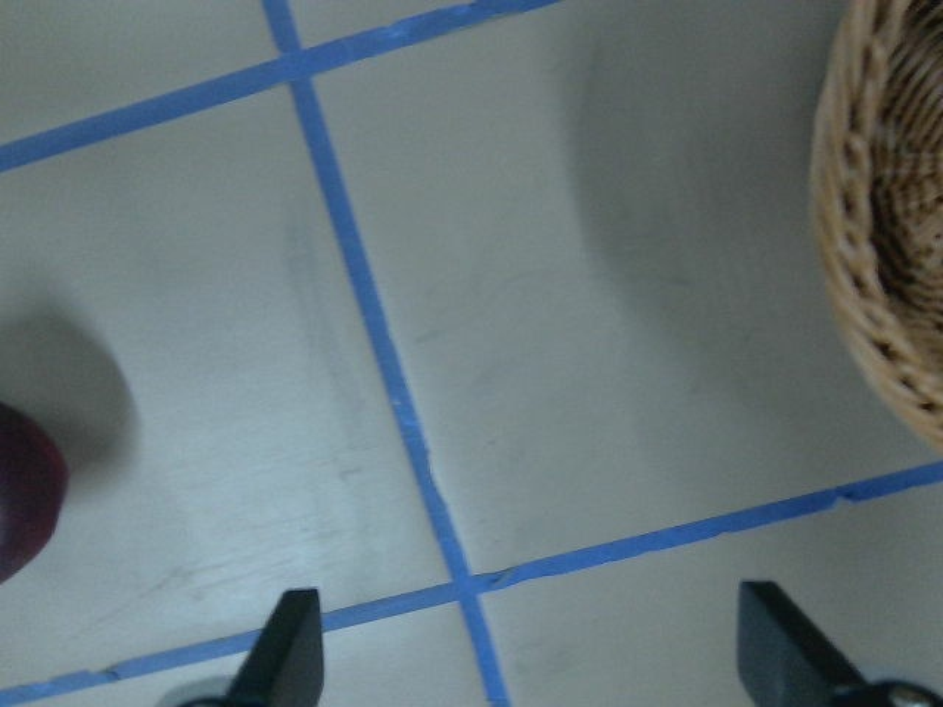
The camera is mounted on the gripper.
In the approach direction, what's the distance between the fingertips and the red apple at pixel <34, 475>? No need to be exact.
~12 cm
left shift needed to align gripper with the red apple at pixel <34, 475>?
yes
